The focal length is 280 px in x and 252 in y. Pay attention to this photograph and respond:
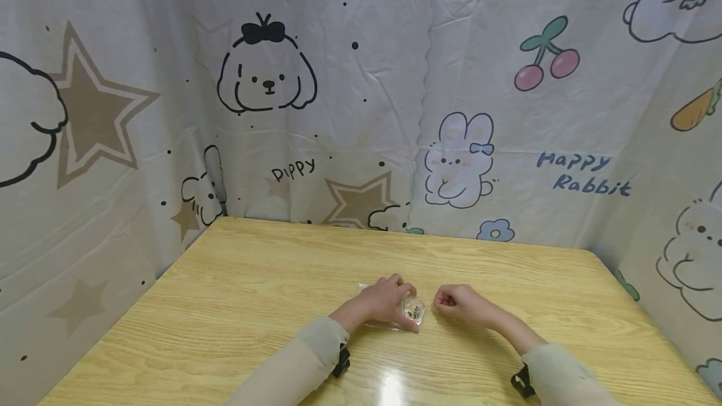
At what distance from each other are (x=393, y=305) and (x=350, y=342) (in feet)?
0.345

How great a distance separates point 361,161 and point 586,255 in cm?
61.4

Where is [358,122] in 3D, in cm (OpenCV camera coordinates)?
(-0.6, -19.2, 58.6)

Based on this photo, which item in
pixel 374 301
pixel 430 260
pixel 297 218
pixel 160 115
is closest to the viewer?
pixel 374 301

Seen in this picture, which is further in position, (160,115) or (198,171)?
(198,171)

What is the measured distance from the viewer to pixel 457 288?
484 mm

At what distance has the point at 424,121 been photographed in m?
0.595

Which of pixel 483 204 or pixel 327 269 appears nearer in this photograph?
pixel 327 269

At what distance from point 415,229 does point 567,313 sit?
365 mm

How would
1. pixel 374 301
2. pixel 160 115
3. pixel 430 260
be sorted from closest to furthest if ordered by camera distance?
pixel 374 301, pixel 160 115, pixel 430 260

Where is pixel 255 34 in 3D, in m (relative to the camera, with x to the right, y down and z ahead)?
(-0.198, -0.352, 0.519)

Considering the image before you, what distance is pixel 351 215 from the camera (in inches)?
28.84

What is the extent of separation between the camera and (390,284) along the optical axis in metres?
0.538

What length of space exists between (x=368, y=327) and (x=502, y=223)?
1.459 feet

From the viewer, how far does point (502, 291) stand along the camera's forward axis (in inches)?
23.26

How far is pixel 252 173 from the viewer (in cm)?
72.4

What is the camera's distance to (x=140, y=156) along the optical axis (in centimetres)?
51.6

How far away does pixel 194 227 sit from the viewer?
694 mm

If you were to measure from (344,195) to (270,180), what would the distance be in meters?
0.202

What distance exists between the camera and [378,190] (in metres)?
0.681

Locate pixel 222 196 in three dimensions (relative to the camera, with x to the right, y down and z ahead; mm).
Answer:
(-388, -22, 772)

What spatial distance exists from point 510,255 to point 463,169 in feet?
0.865

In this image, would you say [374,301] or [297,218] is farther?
[297,218]
